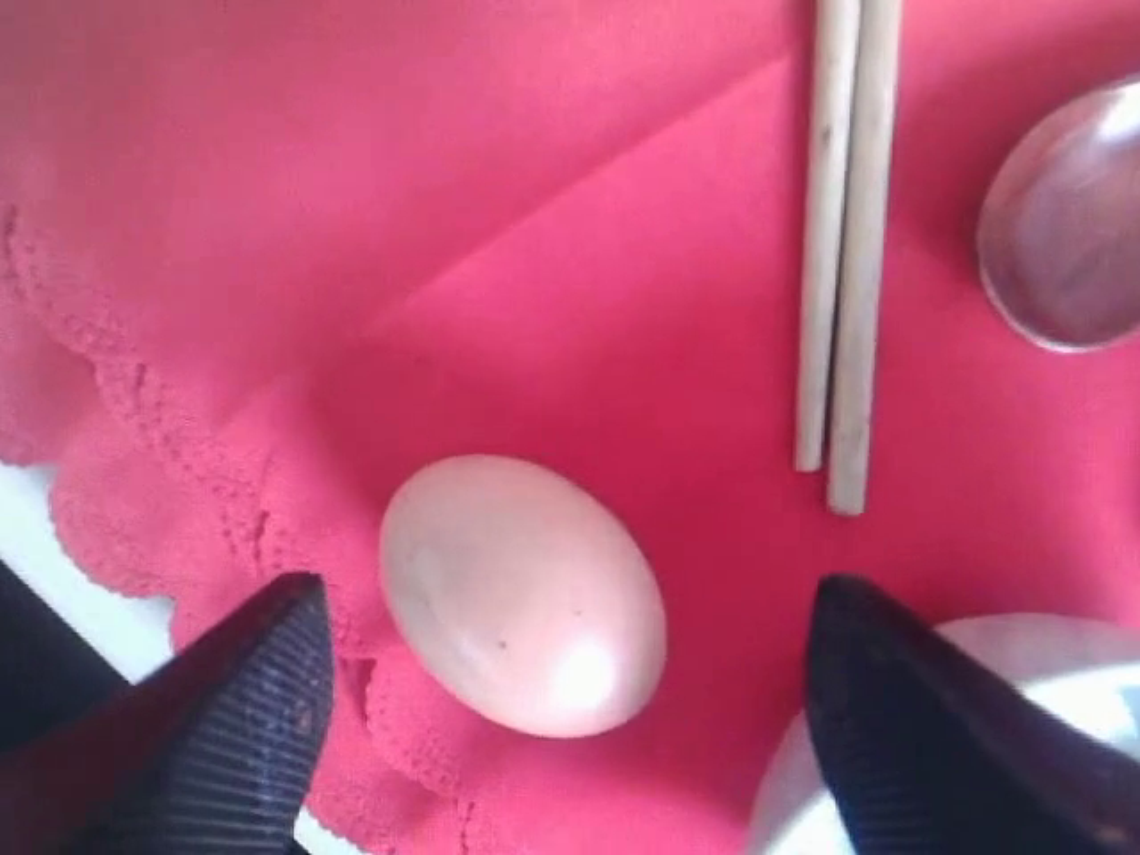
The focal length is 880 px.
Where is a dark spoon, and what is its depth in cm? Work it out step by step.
Position in the image: (1071, 214)
Edges: (1057, 109), (1057, 350)
Apparent span = 350 - 109 = 241 px
Actual span ≈ 4.1 cm
Distance = focal length · actual span / apparent span = 880 · 4.1 / 241 = 15.0 cm
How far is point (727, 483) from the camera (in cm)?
17.3
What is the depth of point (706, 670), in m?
0.18
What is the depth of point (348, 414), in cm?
16.9
